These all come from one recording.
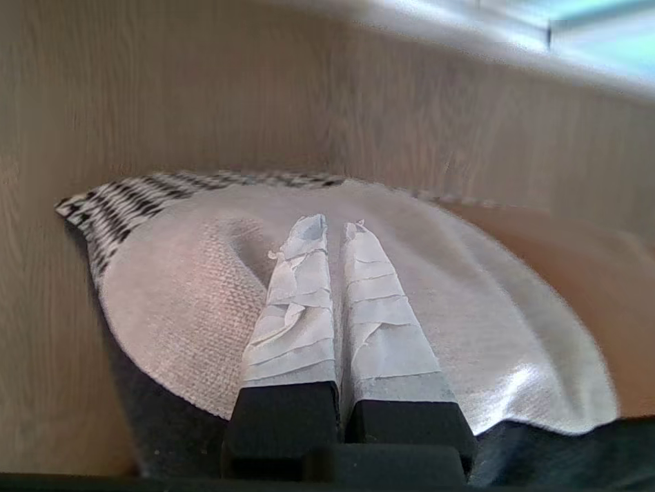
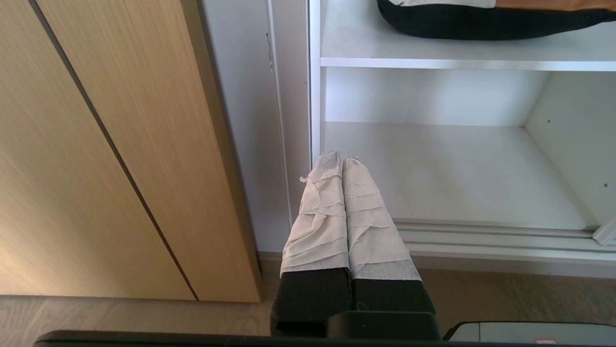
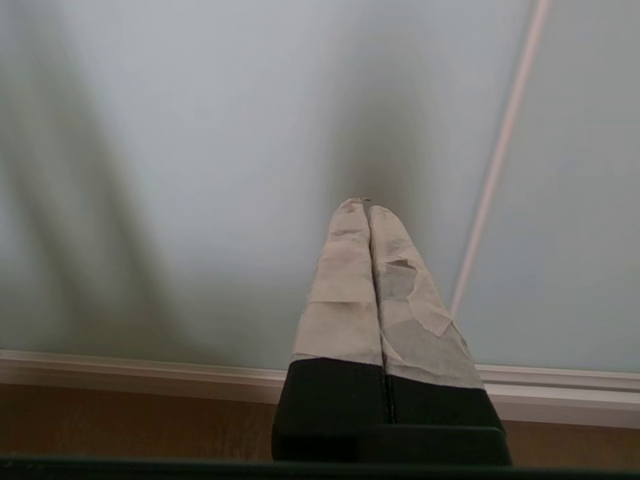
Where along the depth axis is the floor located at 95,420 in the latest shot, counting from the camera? Estimated at 71.5 cm.
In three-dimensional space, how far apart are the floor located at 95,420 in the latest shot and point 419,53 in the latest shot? It's about 73.0 cm.
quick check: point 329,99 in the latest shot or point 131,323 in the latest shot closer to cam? Point 329,99 in the latest shot, I think.
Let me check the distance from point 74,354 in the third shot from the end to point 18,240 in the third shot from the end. That's roughly 14.5 cm.
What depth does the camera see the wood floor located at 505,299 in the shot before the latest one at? The depth is 68.4 cm.
